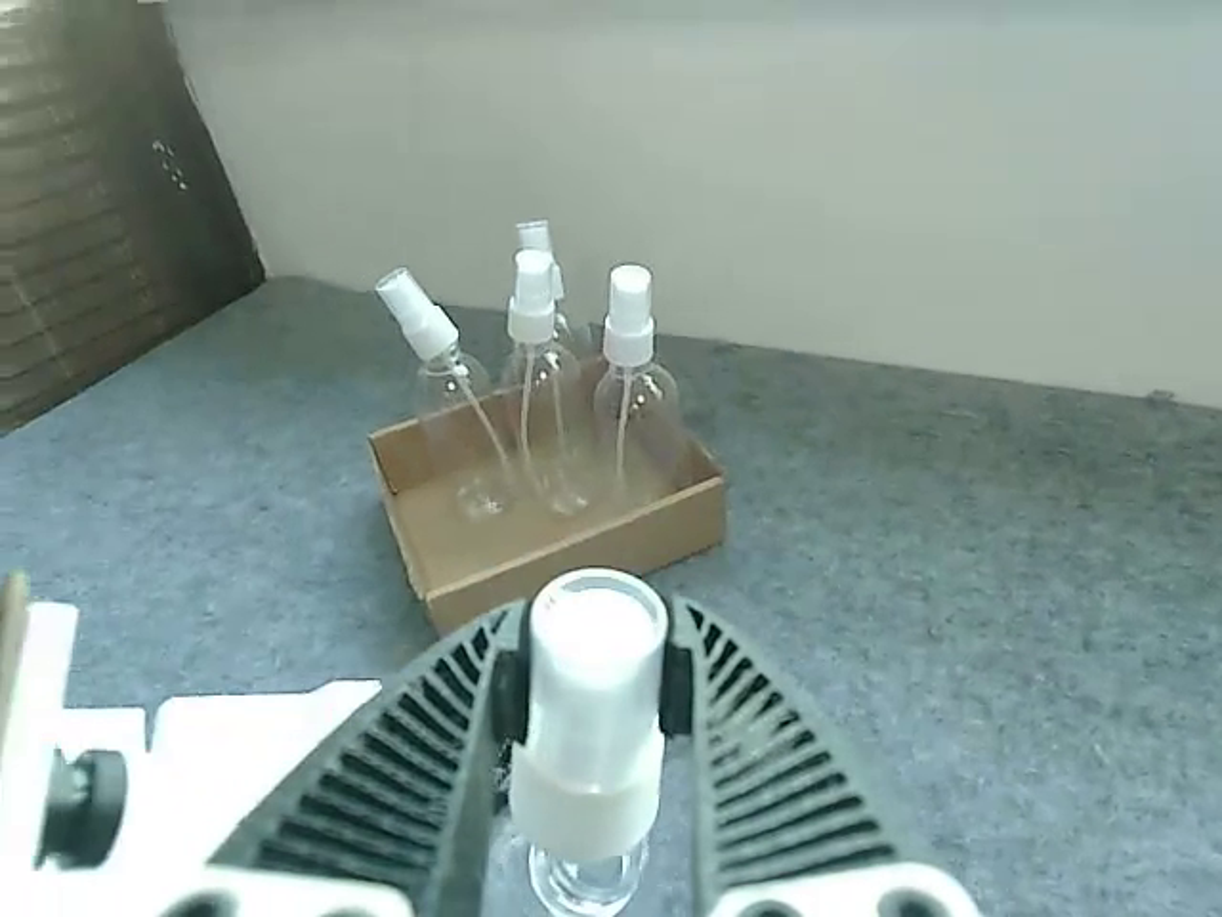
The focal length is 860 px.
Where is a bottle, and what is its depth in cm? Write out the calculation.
Position in the image: (451, 383)
Opposite edges: (416, 401), (487, 379)
Apparent size = √((487 − 416)² + (401 − 379)²) = 74 px
Physical size ≈ 3.8 cm
Distance from the camera = focal length × physical size / apparent size = 860 × 3.8 / 74 = 44.2 cm
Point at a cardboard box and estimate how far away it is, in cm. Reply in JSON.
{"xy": [655, 526], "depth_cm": 41.1}
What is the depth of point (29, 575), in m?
0.481
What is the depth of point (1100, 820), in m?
0.299
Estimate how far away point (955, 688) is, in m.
0.348
